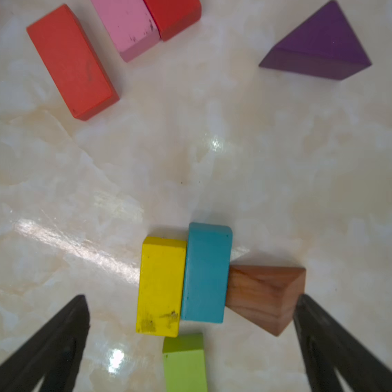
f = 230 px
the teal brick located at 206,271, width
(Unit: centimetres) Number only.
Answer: 3.0
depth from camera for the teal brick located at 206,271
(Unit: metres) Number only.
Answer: 0.160
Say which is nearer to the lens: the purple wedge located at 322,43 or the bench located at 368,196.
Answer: purple wedge
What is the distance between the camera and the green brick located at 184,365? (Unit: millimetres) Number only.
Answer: 165
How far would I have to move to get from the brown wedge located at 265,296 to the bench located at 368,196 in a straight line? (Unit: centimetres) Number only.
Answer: 10.3
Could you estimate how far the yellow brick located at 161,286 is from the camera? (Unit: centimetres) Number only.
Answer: 16.1
